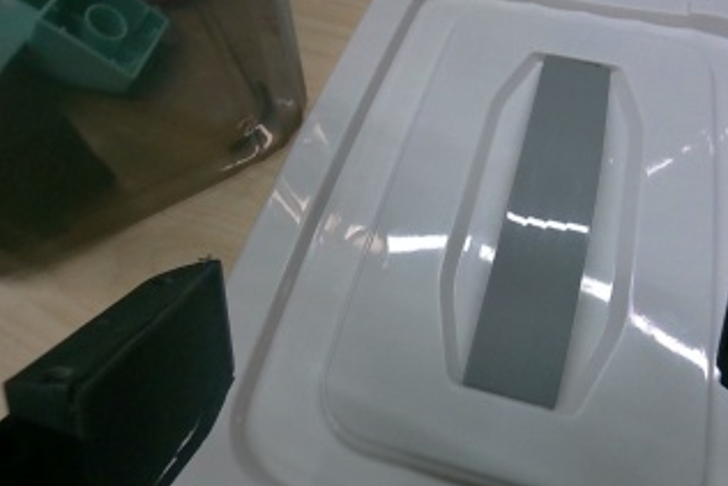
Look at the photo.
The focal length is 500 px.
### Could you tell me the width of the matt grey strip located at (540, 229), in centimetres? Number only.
2.5

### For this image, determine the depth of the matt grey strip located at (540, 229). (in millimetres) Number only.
148

